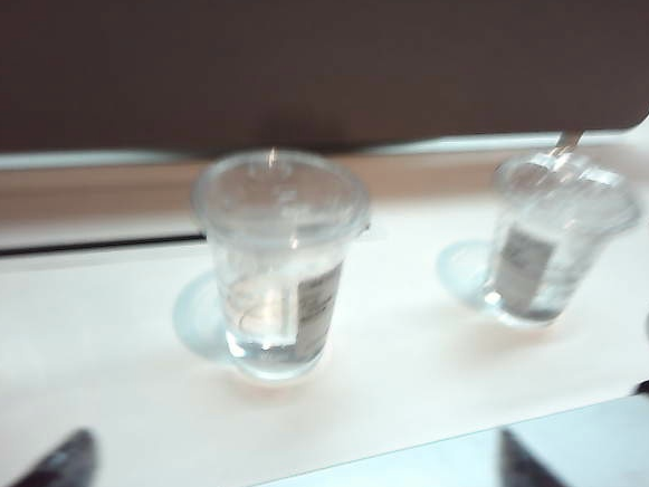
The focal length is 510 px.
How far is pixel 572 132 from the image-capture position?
2.048ft

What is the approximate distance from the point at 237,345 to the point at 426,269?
186mm

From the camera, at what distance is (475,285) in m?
0.42

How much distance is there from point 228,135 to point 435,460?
1.258 ft

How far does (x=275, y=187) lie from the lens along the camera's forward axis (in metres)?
0.28

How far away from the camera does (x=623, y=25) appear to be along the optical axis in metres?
0.55

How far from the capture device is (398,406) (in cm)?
31.6

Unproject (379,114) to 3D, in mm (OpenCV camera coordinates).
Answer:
(60, -141, 553)

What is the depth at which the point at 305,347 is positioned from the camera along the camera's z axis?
0.31 meters

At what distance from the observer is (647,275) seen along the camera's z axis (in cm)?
44.7

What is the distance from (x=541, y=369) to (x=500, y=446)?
9.6cm

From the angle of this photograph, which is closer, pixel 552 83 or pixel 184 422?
pixel 184 422

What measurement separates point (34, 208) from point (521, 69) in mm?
508

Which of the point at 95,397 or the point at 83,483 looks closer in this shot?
the point at 83,483

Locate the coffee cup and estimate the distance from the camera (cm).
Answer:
[278,268], 25.3 cm

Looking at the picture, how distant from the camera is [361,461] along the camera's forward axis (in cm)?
26.0

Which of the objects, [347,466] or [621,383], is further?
[621,383]

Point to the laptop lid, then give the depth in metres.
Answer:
[444, 480], 0.255 metres

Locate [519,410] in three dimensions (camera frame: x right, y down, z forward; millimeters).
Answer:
(124, 106, 320)
